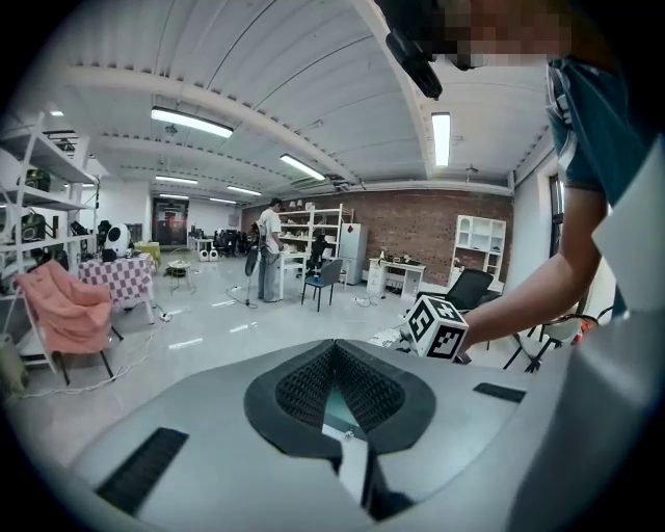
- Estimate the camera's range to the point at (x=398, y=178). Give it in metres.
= 6.78
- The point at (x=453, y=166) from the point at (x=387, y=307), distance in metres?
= 6.04
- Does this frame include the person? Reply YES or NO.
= YES
